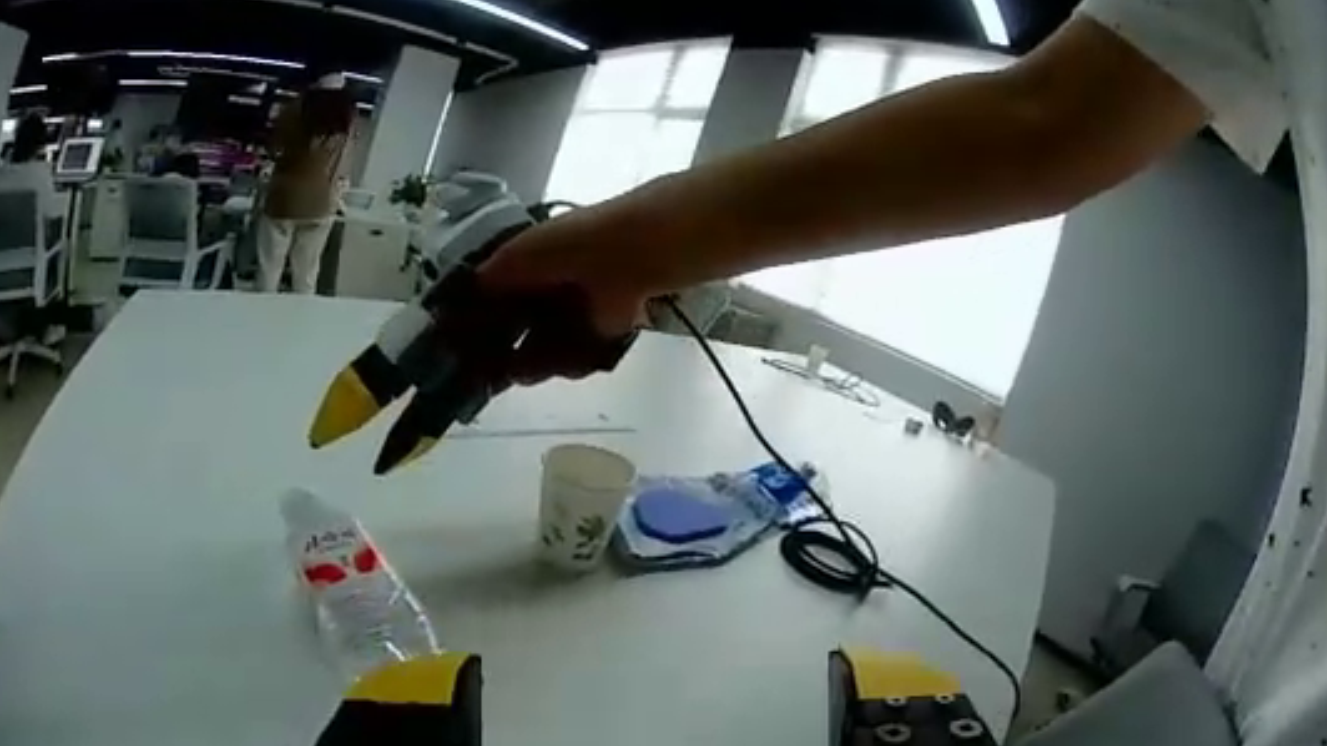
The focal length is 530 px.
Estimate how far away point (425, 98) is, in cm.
469.9
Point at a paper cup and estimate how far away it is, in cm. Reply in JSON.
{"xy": [587, 507], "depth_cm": 36.1}
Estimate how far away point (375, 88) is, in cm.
454.9
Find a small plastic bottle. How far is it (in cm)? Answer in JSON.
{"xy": [372, 620], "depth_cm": 21.2}
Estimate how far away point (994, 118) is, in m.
0.19
